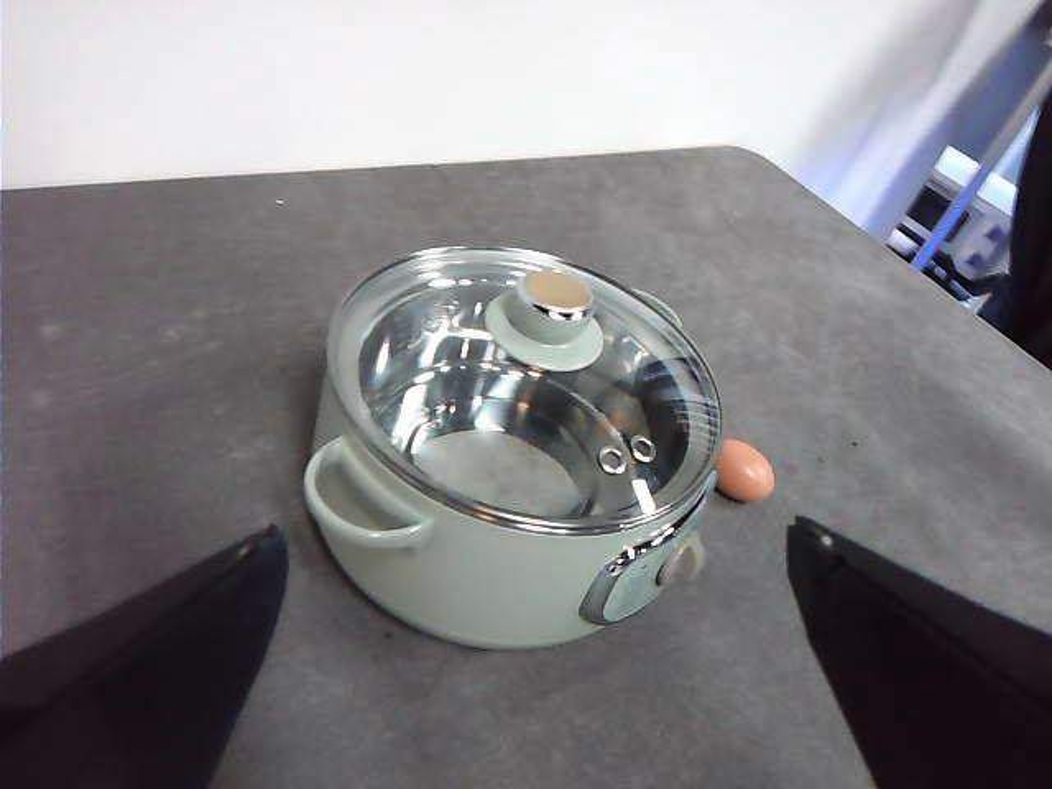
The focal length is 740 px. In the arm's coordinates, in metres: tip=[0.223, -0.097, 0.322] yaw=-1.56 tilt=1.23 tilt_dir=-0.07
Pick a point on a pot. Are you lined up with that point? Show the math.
Pot: pixel (510, 477)
Going straight down, the gripper lands: below the image
Error right in the image: about 0.046 m
Error up in the image: about 0.289 m
Image right, in the arm's axes = (cos(yaw), sin(yaw)) = (cos(-1.56), sin(-1.56)) = (0.011, -1.000)
Image up, in the arm's axes = (-sin(yaw), cos(yaw)) = (1.000, 0.011)
Move = error right * image right + error up * image up = 0.046 * (0.011, -1.000) + 0.289 * (1.000, 0.011) = (0.290, -0.043) m
Target = tip + move = (0.223, -0.097) + (0.290, -0.043) = (0.513, -0.140) m
Length of the move = sqrt(0.290^2 + (-0.043)^2) = 0.293 m
Lined up (within 0.02 m)? 0.293 >= 0.02, so no
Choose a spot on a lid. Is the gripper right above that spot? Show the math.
Lid: pixel (538, 395)
Going straight down, the gripper lands: below the image
Error right in the image: about 0.059 m
Error up in the image: about 0.341 m
Image right, in the arm's axes = (cos(yaw), sin(yaw)) = (cos(-1.56), sin(-1.56)) = (0.011, -1.000)
Image up, in the arm's axes = (-sin(yaw), cos(yaw)) = (1.000, 0.011)
Move = error right * image right + error up * image up = 0.059 * (0.011, -1.000) + 0.341 * (1.000, 0.011) = (0.342, -0.055) m
Target = tip + move = (0.223, -0.097) + (0.342, -0.055) = (0.565, -0.152) m
Length of the move = sqrt(0.342^2 + (-0.055)^2) = 0.346 m
Lined up (within 0.02 m)? 0.346 >= 0.02, so no
